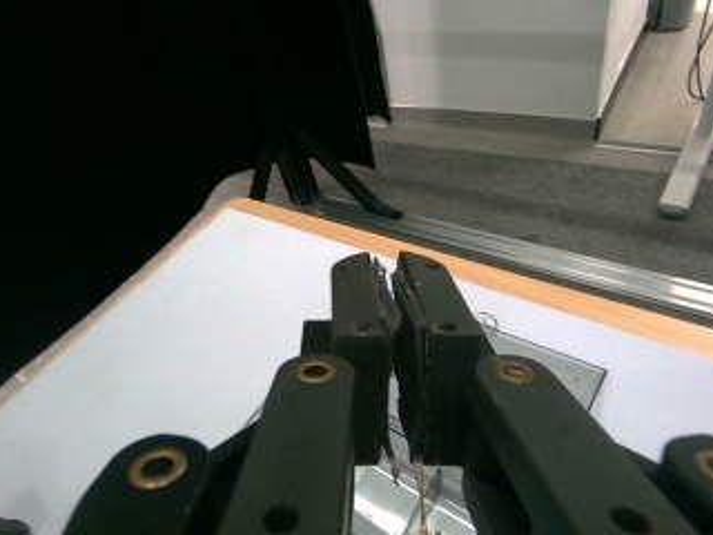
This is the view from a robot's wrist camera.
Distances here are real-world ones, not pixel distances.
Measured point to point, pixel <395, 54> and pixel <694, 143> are 101.3 centimeters apart.
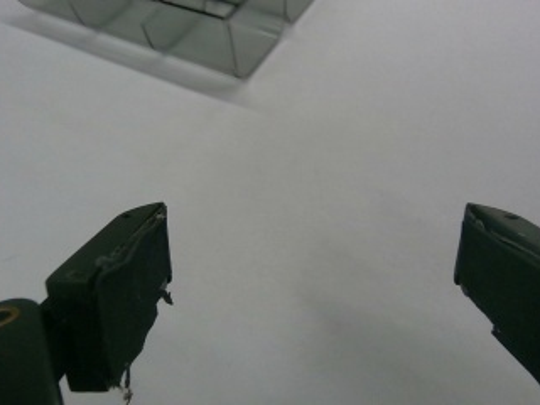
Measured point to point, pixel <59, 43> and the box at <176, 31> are 8.1 centimeters apart.
